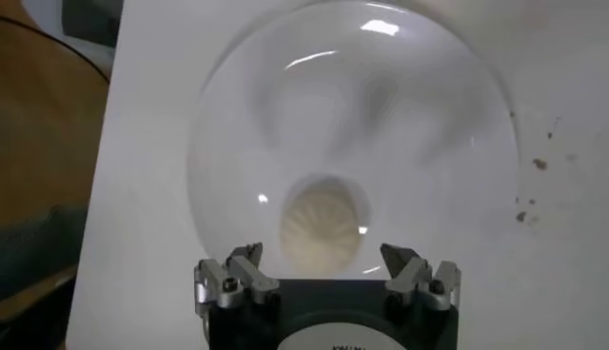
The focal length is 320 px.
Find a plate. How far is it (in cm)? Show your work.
Location: (354, 121)
Endpoints: (189, 140), (514, 140)
Size in pixels = 514 − 189 = 325 px
Real size ≈ 30.5 cm
Depth = focal length × real size / size in pixels = 320 × 30.5 / 325 = 30.0 cm
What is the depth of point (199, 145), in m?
0.301
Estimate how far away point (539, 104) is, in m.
0.309
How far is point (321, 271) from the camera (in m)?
0.309
